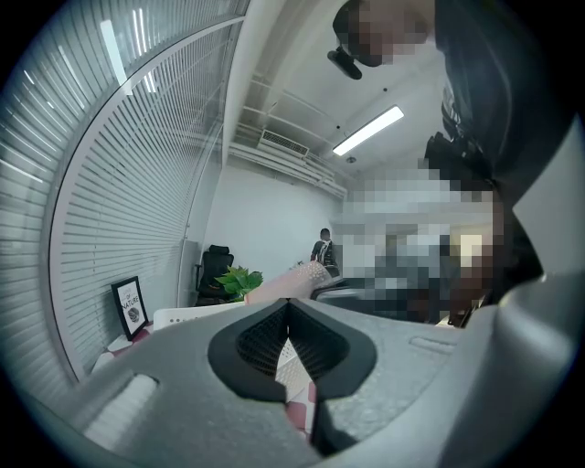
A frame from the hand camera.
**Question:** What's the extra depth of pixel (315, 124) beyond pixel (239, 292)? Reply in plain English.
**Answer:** 1.58 metres more distance.

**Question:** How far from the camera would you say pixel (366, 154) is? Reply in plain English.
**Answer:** Depth: 2.56 metres.

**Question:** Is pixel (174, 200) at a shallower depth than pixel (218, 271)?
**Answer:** yes

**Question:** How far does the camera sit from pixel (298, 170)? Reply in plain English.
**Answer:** Somewhere near 2.72 metres.

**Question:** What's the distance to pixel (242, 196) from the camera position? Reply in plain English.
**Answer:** The depth is 2.58 metres.

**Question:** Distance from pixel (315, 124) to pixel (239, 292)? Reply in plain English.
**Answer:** It comes to 2.89 metres.

